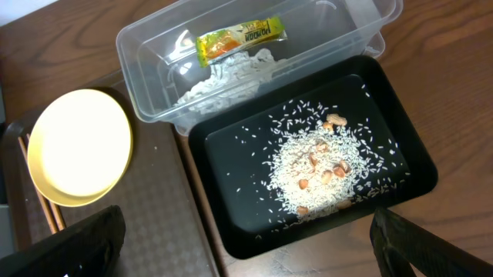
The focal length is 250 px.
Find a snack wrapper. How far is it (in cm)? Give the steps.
Location: (221, 42)
Opposite edges: (197, 52), (282, 23)
Span in the image = √((282 − 197)² + (52 − 23)²) = 90 px
Actual span ≈ 13.3 cm
Depth = focal length × actual span ÷ span in the image = 250 × 13.3 ÷ 90 = 36.9 cm
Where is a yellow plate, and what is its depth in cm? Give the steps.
Location: (79, 150)
Opposite edges: (38, 189), (120, 106)
Span in the image = √((120 − 38)² + (189 − 106)²) = 117 px
Actual span ≈ 18.7 cm
Depth = focal length × actual span ÷ span in the image = 250 × 18.7 ÷ 117 = 40.0 cm
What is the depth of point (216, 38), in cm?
36.7
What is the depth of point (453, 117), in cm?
32.7
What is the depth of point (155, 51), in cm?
35.9
